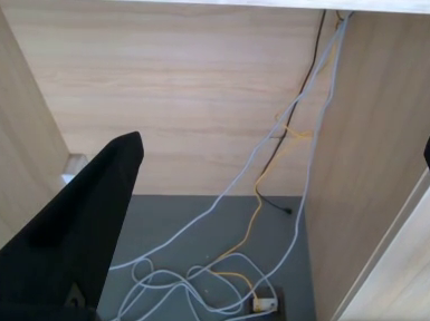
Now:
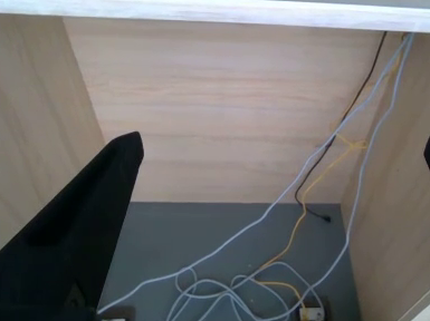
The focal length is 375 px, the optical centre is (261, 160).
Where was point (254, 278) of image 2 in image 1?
[210, 268]
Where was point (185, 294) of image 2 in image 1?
[140, 284]
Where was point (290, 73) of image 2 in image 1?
[234, 63]
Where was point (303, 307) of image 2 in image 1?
[255, 297]
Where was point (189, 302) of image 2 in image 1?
[143, 292]
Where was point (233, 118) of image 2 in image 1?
[184, 109]
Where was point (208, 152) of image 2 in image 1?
[163, 143]
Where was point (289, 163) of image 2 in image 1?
[246, 155]
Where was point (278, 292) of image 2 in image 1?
[233, 283]
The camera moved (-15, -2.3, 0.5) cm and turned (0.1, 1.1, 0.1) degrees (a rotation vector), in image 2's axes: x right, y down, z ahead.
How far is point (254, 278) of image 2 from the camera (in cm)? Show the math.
In image 1: (210, 268)
Lens distortion: small
Corrected for the turn = (210, 268) rotated by (-0.1, -1.1, -0.1) degrees = (203, 269)
Shift in x = 203 - 254 = -51 px
Pixels from centre = 203 - 261 = -58 px
Depth = (focal length * move right - pixels from centre * move ahead) / shift = (375 * (-15) - (-58) * 0.5) / (-51) = (-5625 - (-29)) / (-51) = -5596 / (-51) = 109.7 cm
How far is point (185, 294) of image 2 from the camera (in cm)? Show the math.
In image 1: (140, 284)
Lens distortion: small
Corrected for the turn = (140, 284) rotated by (-0.1, -1.1, -0.1) degrees = (132, 286)
Shift in x = 132 - 185 = -53 px
Pixels from centre = 132 - 261 = -129 px
Depth = (focal length * move right - pixels from centre * move ahead) / shift = (375 * (-15) - (-129) * 0.5) / (-53) = (-5625 - (-64.5)) / (-53) = -5560.5 / (-53) = 104.9 cm
